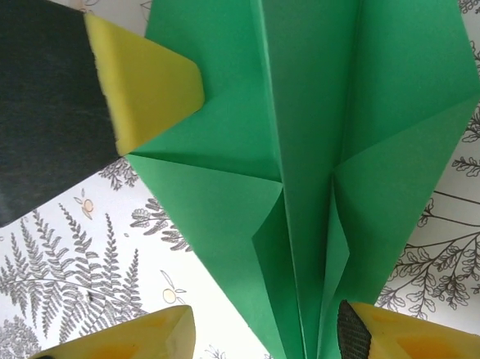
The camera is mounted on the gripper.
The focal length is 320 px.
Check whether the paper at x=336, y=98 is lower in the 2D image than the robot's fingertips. No.
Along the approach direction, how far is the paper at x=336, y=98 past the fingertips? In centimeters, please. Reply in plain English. Along where the gripper points, the separation between its tips and the paper at x=336, y=98 is 2 centimeters.
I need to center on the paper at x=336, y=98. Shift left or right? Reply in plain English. To center on the paper at x=336, y=98, the arm must translate right.
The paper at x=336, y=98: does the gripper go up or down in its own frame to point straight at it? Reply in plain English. In the gripper's own frame, pointing straight at the paper at x=336, y=98 requires the gripper to move up.
